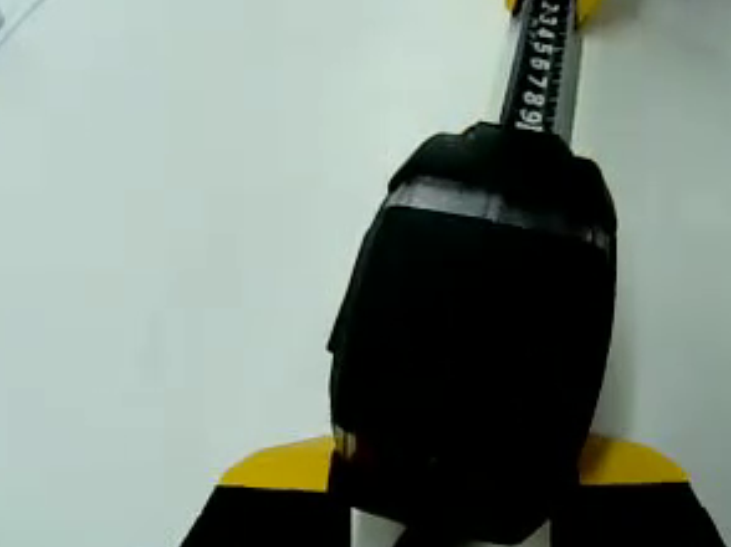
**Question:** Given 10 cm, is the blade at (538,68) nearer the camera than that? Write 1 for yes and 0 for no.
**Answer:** 0

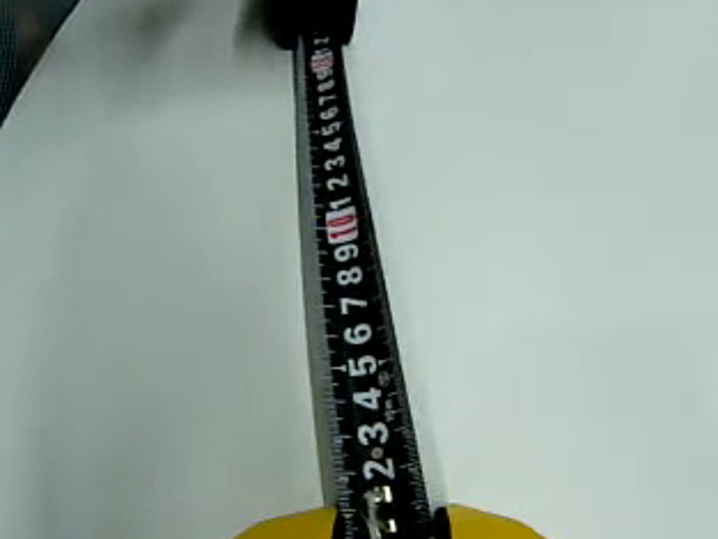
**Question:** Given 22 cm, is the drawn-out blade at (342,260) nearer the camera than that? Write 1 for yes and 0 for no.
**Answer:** 1

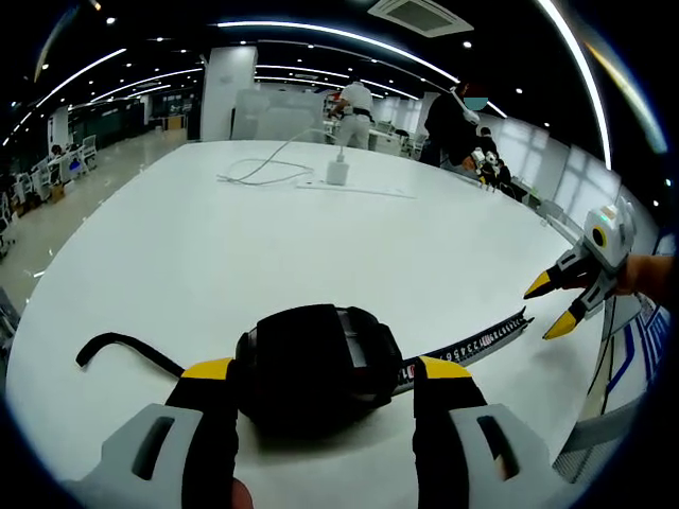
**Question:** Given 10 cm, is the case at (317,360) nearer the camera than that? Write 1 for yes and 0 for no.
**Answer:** 1

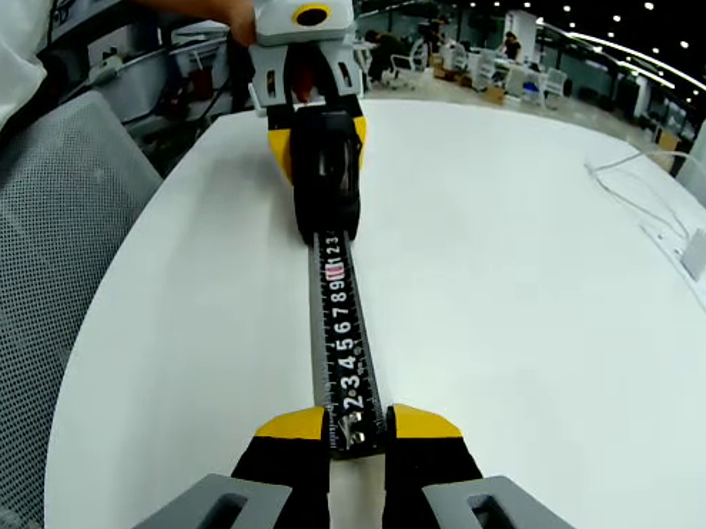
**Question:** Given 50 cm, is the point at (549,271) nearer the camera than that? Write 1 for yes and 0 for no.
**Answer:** 1

